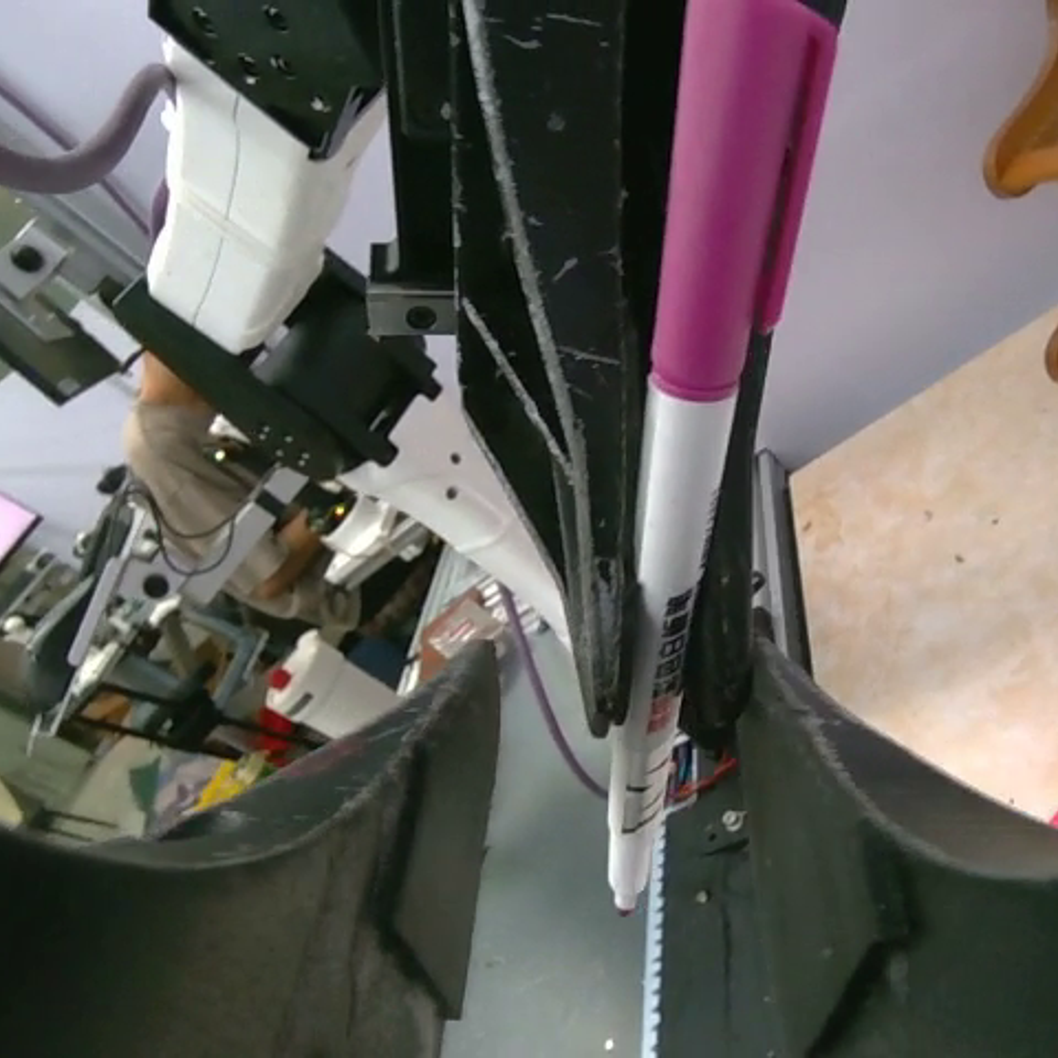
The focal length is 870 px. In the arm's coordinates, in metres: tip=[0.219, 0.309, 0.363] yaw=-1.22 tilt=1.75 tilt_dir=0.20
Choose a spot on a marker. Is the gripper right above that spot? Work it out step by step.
Marker: pixel (759, 56)
Where the gripper would land: (621, 653)
Error right in the image ≈ 0.071 m
Error up in the image ≈ -0.019 m (measured in the arm's xy plane; from this camera angle, the point appears above the landing spot)
Image right, in the arm's axes = (cos(yaw), sin(yaw)) = (cos(-1.22), sin(-1.22)) = (0.344, -0.939)
Image up, in the arm's axes = (-sin(yaw), cos(yaw)) = (0.939, 0.344)
Move = error right × image right + error up × image up = 0.071 × (0.344, -0.939) + (-0.019) × (0.939, 0.344) = (0.007, -0.073) m
New position = tip + move = (0.219, 0.309) + (0.007, -0.073) = (0.226, 0.236) m
Distance to move = √(0.007² + (-0.073)²) = 0.073 m
Lined up (within 0.02 m)? 0.073 ≥ 0.02, so no
